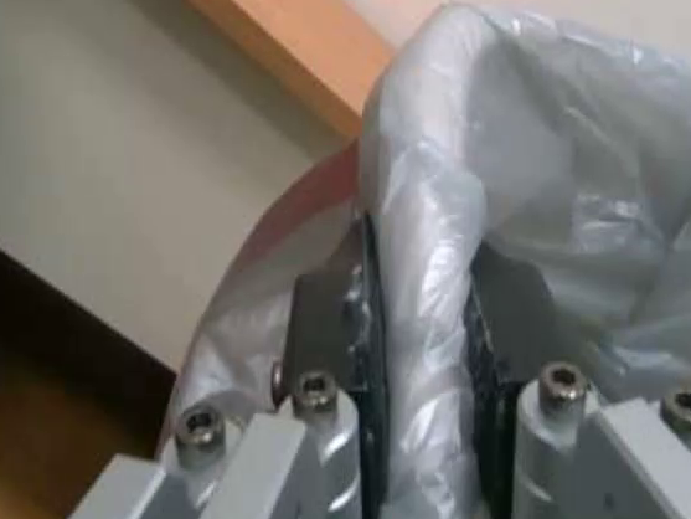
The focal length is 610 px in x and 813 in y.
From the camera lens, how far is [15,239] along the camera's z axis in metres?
0.34

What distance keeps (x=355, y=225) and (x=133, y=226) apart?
0.774 feet

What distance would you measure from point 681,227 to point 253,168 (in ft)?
0.72

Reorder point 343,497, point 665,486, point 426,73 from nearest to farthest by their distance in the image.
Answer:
1. point 665,486
2. point 343,497
3. point 426,73

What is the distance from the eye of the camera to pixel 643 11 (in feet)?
2.02

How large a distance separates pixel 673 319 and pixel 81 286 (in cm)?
30.4

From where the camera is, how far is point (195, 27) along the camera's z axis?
307 mm

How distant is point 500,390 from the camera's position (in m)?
0.10

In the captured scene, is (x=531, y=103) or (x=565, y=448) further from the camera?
(x=531, y=103)

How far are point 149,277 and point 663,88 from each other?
0.28 m

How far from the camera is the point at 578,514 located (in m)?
0.09

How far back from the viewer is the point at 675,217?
6.93 inches

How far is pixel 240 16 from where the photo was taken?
0.30 meters

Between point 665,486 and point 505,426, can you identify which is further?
point 505,426

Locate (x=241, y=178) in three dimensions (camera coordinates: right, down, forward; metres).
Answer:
(-0.057, -0.034, 0.336)

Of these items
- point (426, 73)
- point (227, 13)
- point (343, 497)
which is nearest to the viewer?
point (343, 497)

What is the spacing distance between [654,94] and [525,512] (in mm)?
104

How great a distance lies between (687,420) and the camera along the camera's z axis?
0.289 feet

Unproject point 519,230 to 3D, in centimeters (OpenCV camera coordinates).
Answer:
(5.0, -0.6, 17.4)

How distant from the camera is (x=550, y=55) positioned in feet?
0.51

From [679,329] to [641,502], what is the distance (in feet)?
0.39

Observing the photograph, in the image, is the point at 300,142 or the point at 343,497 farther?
the point at 300,142

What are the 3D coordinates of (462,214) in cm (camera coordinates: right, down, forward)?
(2.5, -0.7, 13.1)
